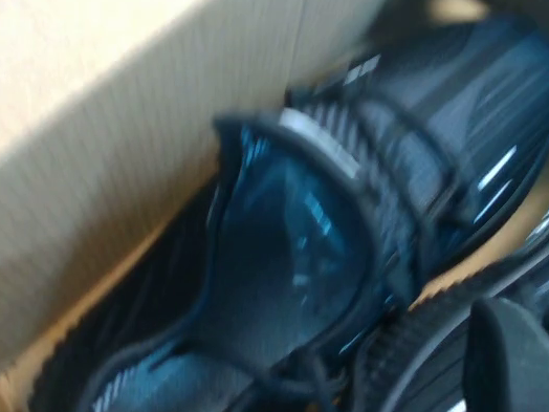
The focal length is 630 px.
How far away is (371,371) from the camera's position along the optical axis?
19.2cm

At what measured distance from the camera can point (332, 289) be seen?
0.190m

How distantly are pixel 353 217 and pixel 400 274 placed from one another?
32 millimetres

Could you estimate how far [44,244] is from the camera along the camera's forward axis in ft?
0.610

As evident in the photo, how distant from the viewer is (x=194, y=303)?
0.616ft

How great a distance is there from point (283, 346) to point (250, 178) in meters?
0.050

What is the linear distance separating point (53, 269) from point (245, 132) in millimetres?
80

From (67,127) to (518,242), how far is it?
0.201 meters

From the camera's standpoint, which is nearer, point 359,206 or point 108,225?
point 359,206

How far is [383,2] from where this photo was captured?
29.4cm

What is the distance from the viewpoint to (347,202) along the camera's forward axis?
0.177 m

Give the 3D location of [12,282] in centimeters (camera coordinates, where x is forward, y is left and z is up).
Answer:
(18.7, 7.6, -2.2)

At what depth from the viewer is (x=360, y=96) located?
0.733 feet

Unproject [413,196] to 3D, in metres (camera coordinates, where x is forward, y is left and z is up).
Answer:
(0.203, -0.045, 0.003)

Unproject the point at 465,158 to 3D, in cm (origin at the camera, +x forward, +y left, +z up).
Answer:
(22.4, -6.7, 1.7)

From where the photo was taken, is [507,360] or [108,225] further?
[108,225]

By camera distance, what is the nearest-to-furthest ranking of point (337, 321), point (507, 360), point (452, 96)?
point (507, 360) → point (337, 321) → point (452, 96)

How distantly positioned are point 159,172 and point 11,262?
58 millimetres

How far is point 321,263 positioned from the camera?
0.189 meters

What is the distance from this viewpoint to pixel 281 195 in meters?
0.182

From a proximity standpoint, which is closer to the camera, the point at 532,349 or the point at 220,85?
the point at 532,349

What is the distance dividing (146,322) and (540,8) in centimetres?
24.6

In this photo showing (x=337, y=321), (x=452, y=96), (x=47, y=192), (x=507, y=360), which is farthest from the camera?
(x=452, y=96)
